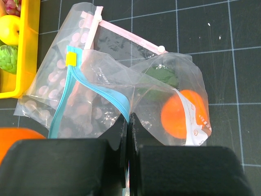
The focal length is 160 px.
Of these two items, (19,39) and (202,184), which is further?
(19,39)

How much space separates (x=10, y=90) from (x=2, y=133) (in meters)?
0.401

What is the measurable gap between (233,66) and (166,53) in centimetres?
13.3

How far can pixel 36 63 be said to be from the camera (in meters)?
0.435

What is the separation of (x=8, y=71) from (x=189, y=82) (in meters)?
0.440

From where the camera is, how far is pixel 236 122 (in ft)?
0.959

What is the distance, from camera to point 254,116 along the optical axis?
0.939 ft

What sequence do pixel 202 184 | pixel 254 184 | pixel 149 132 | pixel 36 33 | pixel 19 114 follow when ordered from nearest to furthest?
pixel 202 184 → pixel 149 132 → pixel 254 184 → pixel 19 114 → pixel 36 33

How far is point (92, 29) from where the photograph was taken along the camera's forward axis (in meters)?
0.393

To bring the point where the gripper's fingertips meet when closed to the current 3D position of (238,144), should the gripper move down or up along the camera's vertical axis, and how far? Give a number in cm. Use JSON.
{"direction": "down", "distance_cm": 6.6}

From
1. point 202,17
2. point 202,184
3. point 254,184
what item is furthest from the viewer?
point 202,17

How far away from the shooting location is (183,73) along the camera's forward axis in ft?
1.067

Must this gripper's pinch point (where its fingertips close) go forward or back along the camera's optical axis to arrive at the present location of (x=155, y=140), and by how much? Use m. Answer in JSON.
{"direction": "back", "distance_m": 0.064}

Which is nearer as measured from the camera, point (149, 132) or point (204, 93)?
point (149, 132)

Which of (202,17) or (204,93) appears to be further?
(202,17)

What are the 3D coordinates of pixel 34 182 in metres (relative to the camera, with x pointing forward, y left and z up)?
(0.029, 0.018, -0.016)

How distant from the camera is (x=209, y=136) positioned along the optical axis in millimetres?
301

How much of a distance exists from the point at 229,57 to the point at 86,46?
0.312 meters

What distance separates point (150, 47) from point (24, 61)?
303mm

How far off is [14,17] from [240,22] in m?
0.520

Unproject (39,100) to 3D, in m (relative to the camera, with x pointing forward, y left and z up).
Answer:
(0.376, 0.218, -0.006)

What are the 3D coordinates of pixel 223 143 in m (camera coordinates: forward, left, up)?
(0.294, -0.170, -0.084)

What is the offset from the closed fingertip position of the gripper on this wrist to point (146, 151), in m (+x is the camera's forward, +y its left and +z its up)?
(-0.116, -0.006, 0.007)

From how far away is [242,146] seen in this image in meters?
0.285

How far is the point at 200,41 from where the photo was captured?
332 millimetres

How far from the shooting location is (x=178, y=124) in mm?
272

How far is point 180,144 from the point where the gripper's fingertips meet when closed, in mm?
177
